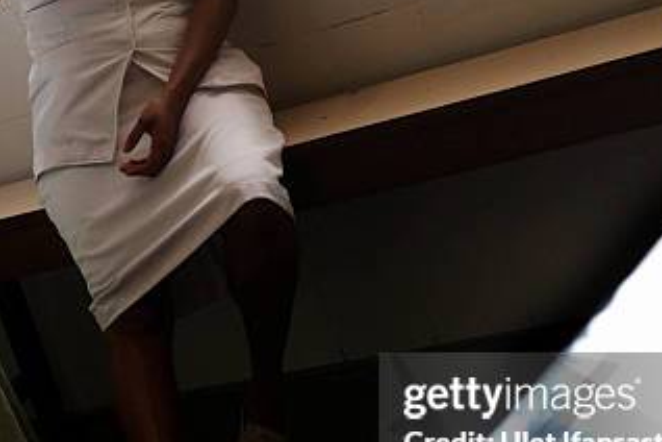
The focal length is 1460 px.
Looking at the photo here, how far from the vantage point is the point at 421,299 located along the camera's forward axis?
3.78m

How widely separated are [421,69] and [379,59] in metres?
0.11

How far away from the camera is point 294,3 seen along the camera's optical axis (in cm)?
368

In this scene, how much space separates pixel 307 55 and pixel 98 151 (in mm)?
716

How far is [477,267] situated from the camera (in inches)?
146

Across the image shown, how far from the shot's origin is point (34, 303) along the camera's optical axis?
4.18m

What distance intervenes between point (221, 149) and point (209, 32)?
32 centimetres

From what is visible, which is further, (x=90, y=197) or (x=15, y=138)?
(x=15, y=138)

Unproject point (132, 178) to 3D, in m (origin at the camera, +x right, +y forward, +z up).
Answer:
(-0.43, 3.17, 0.09)

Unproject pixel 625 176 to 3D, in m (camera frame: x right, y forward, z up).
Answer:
(0.70, 3.55, 0.11)

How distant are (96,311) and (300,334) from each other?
0.82 m

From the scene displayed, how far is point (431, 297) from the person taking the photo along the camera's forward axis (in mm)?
3771

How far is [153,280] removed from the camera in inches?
123

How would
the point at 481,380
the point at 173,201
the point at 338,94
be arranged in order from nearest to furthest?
the point at 481,380
the point at 173,201
the point at 338,94

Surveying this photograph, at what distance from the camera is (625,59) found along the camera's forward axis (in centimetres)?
304

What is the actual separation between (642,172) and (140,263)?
1233mm

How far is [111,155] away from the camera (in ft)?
10.6

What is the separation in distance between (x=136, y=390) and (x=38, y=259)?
61 centimetres

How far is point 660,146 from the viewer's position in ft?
11.5

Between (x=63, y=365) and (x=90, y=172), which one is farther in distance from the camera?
(x=63, y=365)

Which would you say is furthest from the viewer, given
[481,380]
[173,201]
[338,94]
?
[338,94]

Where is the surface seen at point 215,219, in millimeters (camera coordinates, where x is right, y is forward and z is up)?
(-243, 3070, 2)

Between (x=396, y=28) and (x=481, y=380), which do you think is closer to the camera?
(x=481, y=380)
